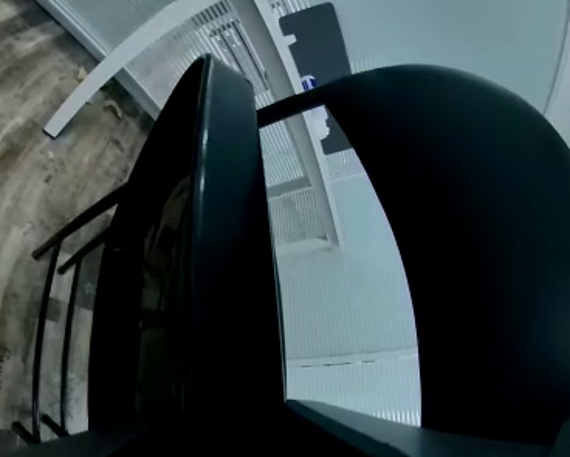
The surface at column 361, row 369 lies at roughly 948 mm from the camera.
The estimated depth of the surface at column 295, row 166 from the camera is 1581 mm.
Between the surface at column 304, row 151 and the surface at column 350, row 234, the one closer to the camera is the surface at column 304, row 151.
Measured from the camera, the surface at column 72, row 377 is 394 mm away.
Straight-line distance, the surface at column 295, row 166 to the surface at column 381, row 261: 803 mm.
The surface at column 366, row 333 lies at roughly 1036 mm from the camera.
